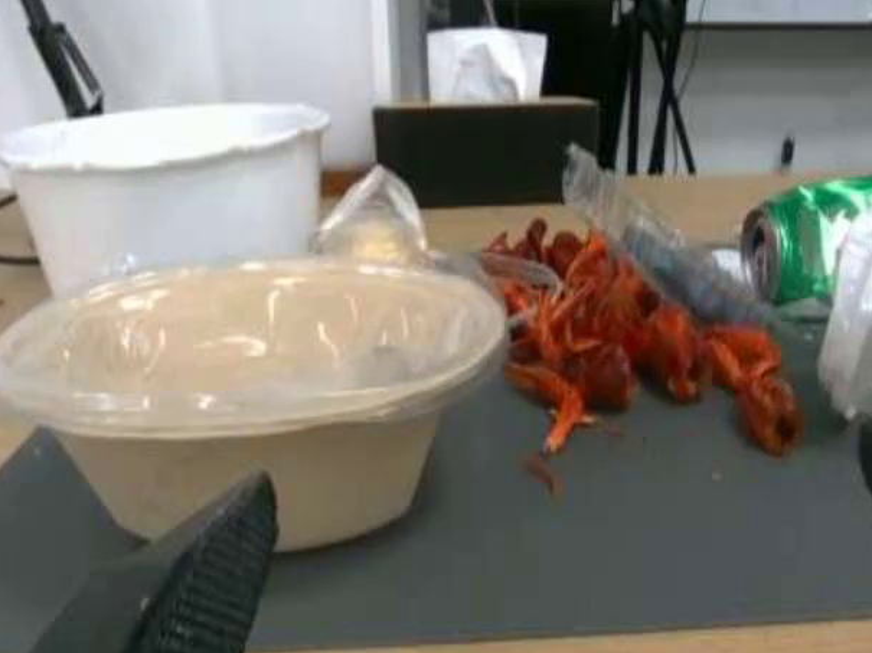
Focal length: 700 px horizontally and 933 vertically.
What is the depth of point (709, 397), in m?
0.400
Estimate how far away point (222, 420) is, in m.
0.229
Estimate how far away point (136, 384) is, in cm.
32.1
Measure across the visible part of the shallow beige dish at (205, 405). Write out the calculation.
Real size ≈ 15.7 cm
Edge pixels: (3, 405), (446, 405)
Size in pixels = 446 - 3 = 443 px
